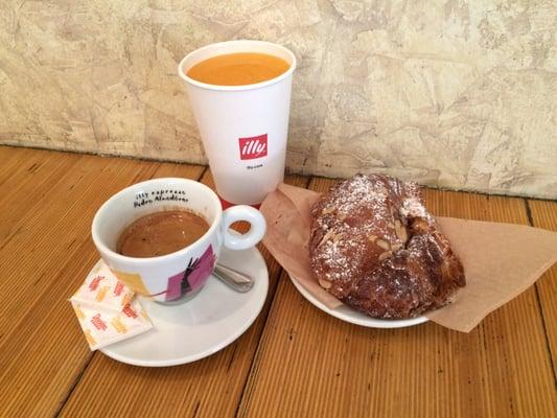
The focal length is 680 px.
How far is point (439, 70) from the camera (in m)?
0.49
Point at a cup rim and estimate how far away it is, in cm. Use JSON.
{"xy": [160, 257], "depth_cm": 39.5}
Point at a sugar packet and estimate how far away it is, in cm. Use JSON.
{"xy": [108, 308], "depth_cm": 43.6}
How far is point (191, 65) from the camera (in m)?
0.49
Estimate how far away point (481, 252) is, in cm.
46.1
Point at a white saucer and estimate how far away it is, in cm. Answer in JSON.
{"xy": [199, 319], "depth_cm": 43.3}
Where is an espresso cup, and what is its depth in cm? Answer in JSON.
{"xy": [185, 259], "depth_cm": 40.4}
